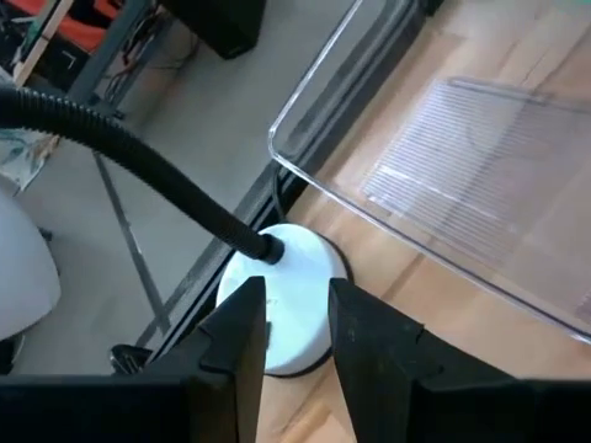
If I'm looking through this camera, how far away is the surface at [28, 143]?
about 380 centimetres

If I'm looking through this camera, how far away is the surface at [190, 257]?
about 196 centimetres

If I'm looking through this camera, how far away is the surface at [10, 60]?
about 239 centimetres

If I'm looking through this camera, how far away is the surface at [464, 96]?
about 32 centimetres

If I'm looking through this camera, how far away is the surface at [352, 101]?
about 38 centimetres

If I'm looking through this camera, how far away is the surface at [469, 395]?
about 5 centimetres

